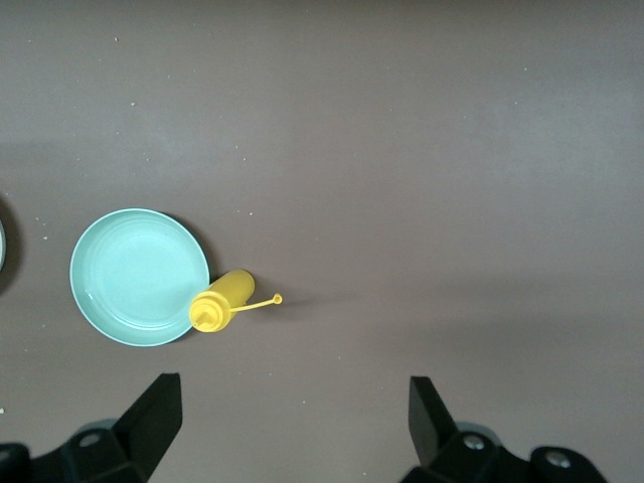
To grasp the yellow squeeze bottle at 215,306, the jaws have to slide left.
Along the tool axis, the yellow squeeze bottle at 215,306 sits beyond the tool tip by 0.252 meters.
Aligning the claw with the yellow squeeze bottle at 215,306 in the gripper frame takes 0.104 meters left and 0.037 meters down.
